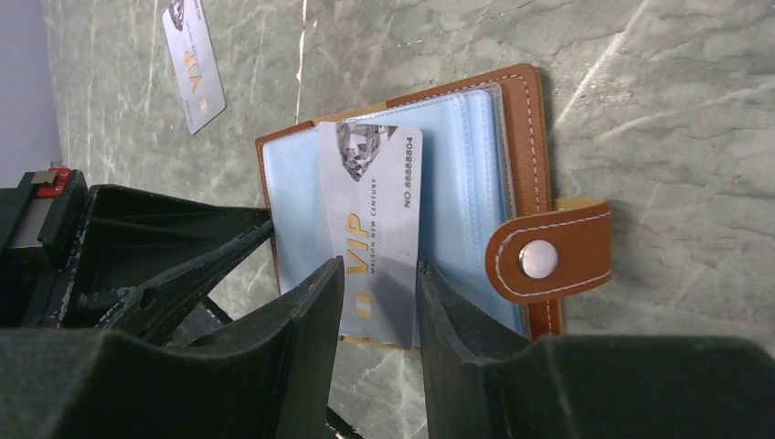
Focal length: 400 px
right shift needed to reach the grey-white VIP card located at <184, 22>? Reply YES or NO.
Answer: NO
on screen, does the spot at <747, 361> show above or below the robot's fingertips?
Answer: Below
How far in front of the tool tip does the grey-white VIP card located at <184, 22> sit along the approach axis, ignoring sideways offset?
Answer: 0.179 m
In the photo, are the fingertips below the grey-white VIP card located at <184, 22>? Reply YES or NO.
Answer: YES
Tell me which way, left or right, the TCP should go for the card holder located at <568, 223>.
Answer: Right
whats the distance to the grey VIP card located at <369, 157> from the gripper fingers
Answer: 0.041 m
